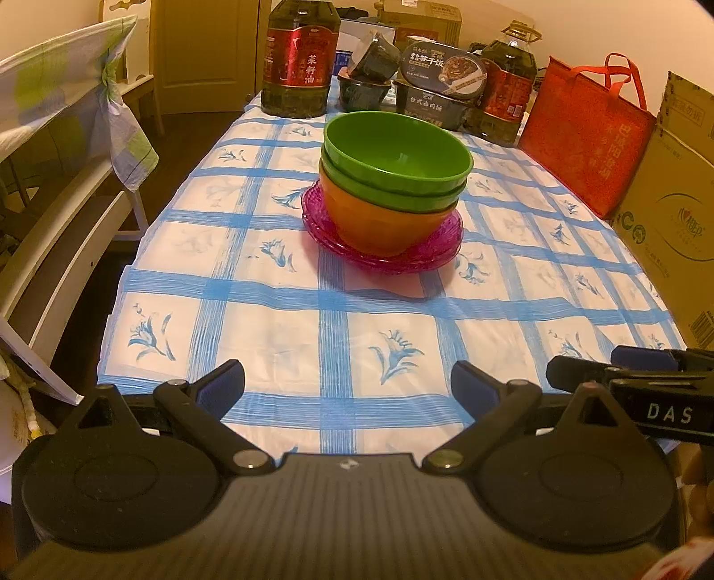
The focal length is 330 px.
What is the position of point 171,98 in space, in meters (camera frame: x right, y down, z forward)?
(-1.177, -1.224, 1.740)

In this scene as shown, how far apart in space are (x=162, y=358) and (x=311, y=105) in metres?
0.618

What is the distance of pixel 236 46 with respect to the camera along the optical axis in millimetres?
1541

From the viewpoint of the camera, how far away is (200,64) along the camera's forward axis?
159.6 cm

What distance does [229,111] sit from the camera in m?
1.859

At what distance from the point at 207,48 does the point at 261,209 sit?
1.890 m

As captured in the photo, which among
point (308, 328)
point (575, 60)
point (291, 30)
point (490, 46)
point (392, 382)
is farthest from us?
point (575, 60)

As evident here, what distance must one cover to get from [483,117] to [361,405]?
791 millimetres

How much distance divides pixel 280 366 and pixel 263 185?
28.5 cm

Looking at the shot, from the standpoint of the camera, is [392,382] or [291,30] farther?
[291,30]

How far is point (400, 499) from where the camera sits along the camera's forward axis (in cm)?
4.9

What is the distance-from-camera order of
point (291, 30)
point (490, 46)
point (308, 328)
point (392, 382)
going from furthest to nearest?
point (490, 46)
point (291, 30)
point (308, 328)
point (392, 382)

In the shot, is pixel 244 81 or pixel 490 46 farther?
pixel 244 81

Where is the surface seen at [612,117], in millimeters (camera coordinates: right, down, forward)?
(574, -360, 484)

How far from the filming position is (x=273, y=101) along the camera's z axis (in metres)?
0.645

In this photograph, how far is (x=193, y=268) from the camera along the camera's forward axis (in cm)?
32.1

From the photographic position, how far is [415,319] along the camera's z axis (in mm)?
322

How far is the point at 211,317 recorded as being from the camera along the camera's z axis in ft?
0.936

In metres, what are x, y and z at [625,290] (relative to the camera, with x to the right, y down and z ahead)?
(0.469, 0.013, 0.418)

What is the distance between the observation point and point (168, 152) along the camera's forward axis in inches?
56.84

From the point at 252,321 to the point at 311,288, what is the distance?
6.9cm

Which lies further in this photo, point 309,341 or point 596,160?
point 596,160

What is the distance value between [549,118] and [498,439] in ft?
2.894
